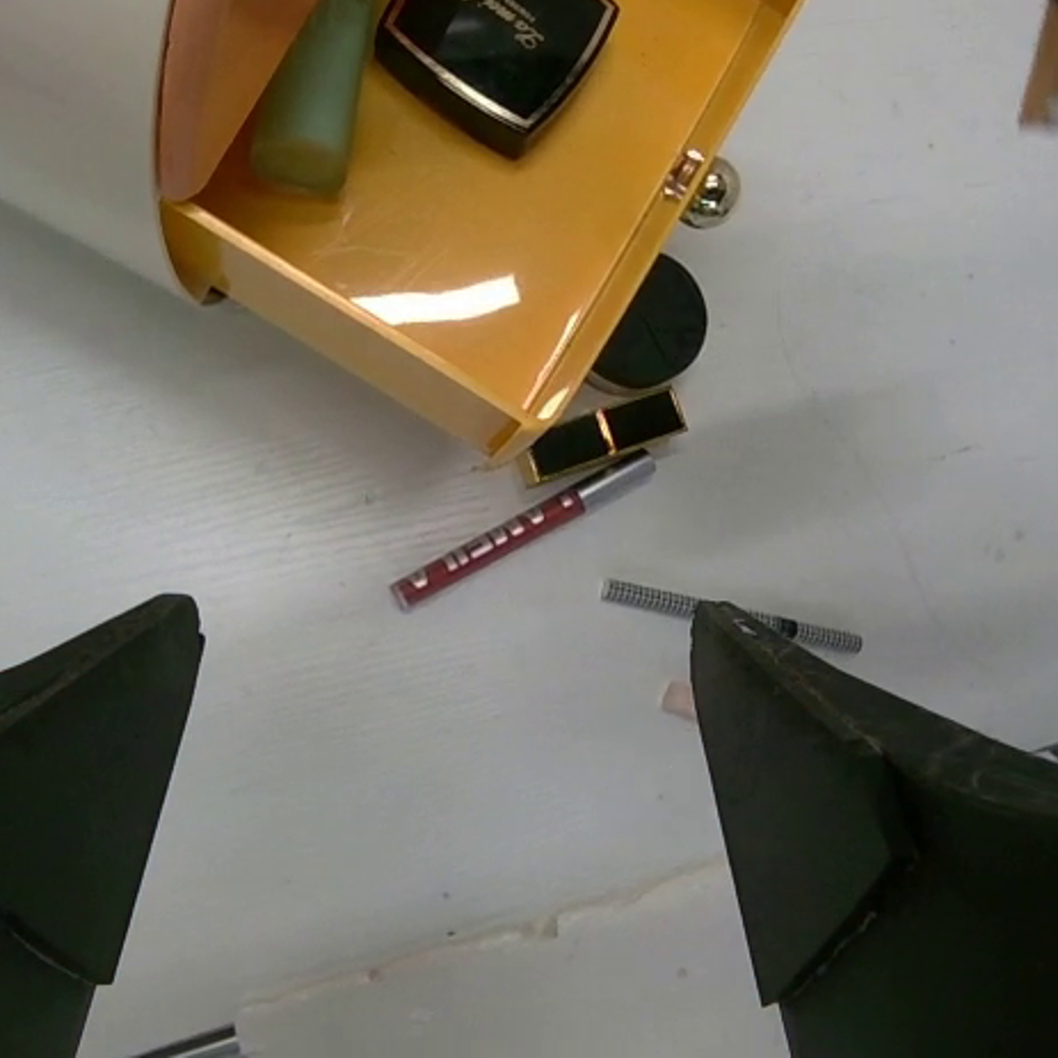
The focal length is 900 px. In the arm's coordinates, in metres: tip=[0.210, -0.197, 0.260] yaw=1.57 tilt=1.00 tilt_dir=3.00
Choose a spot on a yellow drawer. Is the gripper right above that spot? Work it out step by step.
Yellow drawer: pixel (444, 259)
Going straight down, the gripper lands at: (341, 614)
Gap right in the picture ≈ 0.025 m
Gap up in the picture ≈ 0.122 m
Picture right, in the arm's axes = (cos(yaw), sin(yaw)) = (cos(1.57), sin(1.57)) = (0.001, 1.000)
Picture up, in the arm's axes = (-sin(yaw), cos(yaw)) = (-1.000, 0.001)
Move = gap right × picture right + gap up × picture up = 0.025 × (0.001, 1.000) + 0.122 × (-1.000, 0.001) = (-0.122, 0.025) m
New position = tip + move = (0.210, -0.197) + (-0.122, 0.025) = (0.088, -0.172) m
Length of the move = √((-0.122)² + 0.025²) = 0.125 m
Lined up (within 0.02 m)? 0.125 ≥ 0.02, so no
